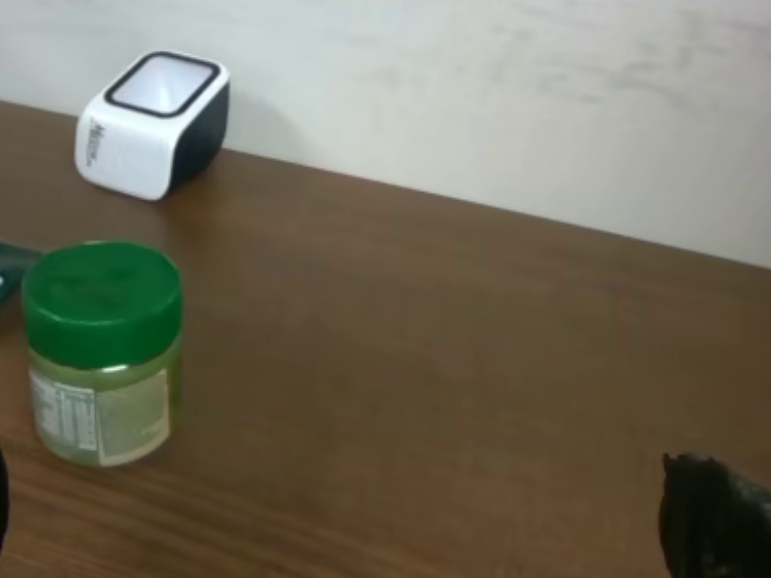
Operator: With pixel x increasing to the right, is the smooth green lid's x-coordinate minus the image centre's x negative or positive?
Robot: negative
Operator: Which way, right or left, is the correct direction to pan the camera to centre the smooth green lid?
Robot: left
